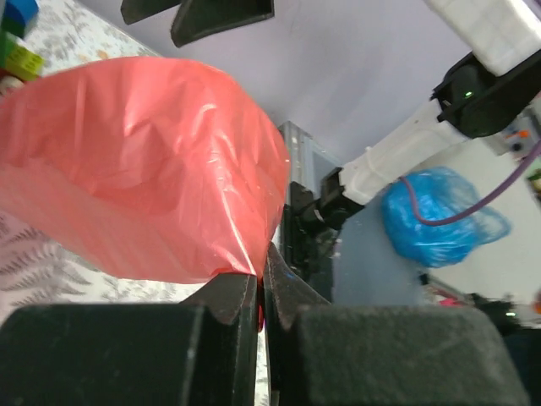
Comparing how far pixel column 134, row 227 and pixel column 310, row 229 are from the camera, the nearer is pixel column 134, row 227.
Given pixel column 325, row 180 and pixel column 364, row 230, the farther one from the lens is pixel column 364, row 230.
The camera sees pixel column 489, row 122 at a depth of 41 centimetres.
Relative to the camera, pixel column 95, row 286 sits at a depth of 38 centimetres.
